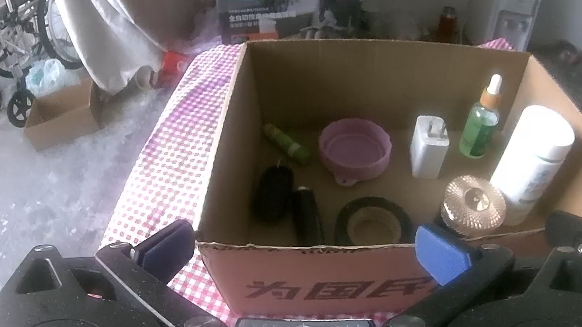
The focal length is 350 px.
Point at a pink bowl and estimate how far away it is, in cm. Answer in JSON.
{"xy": [355, 151], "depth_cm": 33.1}
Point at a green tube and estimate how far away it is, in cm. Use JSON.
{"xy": [287, 144], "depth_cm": 34.1}
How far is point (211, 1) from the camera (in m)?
1.445
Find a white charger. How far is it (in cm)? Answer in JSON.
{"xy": [430, 146], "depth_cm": 29.6}
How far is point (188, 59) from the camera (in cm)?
113.8
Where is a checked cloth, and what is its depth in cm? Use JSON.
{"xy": [165, 135], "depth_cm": 37.4}
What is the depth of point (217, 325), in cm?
6.3
